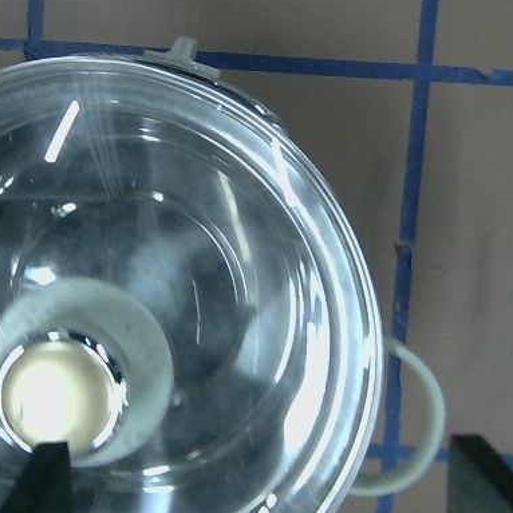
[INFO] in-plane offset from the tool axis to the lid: left by 3.1 in and up by 0.8 in
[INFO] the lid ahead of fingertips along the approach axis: 7.8 in
